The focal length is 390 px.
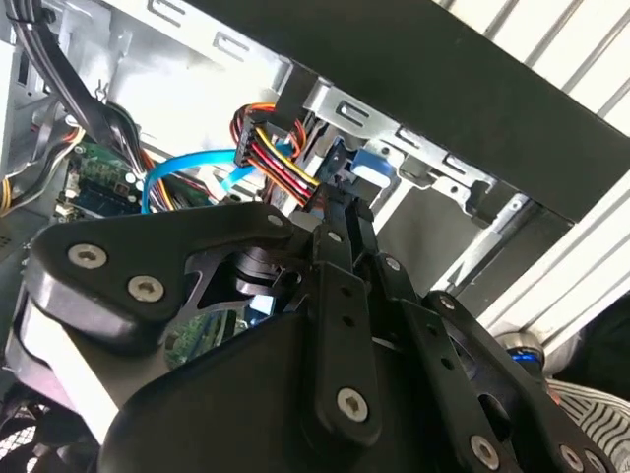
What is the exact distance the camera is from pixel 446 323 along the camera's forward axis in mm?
109

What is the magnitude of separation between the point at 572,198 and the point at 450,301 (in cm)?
7.7

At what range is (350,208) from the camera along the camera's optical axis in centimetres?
15.0

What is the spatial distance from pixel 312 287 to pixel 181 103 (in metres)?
0.261

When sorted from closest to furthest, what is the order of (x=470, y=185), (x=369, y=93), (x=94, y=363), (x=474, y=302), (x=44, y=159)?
(x=94, y=363)
(x=369, y=93)
(x=470, y=185)
(x=474, y=302)
(x=44, y=159)

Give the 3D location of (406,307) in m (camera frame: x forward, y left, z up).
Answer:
(0.099, -0.024, -0.019)

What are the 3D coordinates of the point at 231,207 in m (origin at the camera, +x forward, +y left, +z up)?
(0.106, 0.022, 0.007)

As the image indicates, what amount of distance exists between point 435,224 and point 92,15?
9.25 inches

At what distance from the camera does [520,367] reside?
102mm

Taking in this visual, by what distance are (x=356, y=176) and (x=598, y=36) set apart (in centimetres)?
25.3

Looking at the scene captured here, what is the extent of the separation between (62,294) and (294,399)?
4.3 centimetres

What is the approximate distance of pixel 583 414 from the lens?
2.274 feet

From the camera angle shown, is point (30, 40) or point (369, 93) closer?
point (369, 93)

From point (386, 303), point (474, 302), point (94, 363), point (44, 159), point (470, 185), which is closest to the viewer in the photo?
point (94, 363)

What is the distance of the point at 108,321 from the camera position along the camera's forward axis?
0.065 m

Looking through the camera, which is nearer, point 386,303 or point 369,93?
point 386,303

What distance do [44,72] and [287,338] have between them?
17.4 cm

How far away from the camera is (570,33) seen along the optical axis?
28.2cm

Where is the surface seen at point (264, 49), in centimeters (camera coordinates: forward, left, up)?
(12.8, 1.6, 6.1)

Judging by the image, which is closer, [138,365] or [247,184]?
[138,365]

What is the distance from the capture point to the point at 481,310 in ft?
0.603

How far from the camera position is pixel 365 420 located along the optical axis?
0.062 metres

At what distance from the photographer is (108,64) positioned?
0.757 ft
